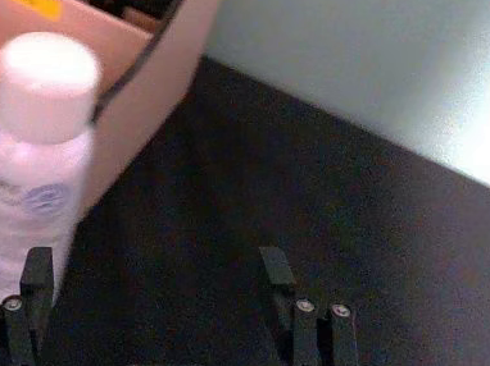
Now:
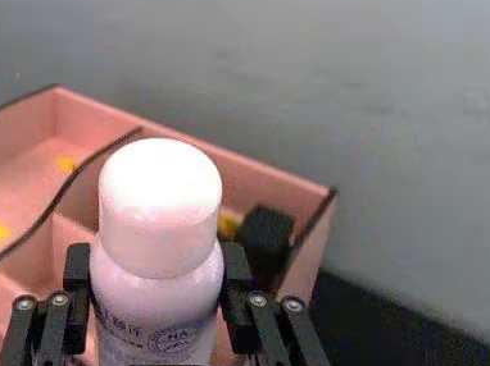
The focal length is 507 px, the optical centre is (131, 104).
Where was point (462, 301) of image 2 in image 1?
[321, 80]
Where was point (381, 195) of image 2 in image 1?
out of view
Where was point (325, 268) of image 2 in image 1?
[207, 56]
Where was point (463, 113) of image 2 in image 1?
out of view
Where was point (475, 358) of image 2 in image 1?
[324, 122]
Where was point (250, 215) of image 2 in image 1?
out of view
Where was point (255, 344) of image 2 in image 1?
on the gripper
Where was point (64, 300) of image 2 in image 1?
on the gripper
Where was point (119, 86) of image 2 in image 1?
out of view
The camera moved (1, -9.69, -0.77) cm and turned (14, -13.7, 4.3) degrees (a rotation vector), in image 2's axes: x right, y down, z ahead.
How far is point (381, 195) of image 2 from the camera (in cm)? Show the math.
In image 1: out of view, so can't triangulate
Depth by eye ≈ 43.1 cm
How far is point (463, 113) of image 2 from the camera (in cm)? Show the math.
In image 1: out of view, so can't triangulate
Depth by eye ≈ 37.3 cm
